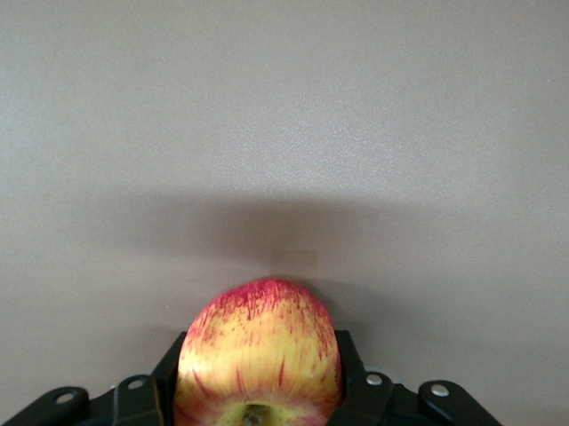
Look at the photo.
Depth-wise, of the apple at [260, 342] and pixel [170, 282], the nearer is the apple at [260, 342].
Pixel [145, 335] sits 17 cm from the camera.
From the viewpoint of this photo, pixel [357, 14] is 15 cm away.
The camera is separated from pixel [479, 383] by 17 cm.
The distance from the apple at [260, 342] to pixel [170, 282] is 7 cm.
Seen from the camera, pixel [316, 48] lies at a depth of 15 cm.
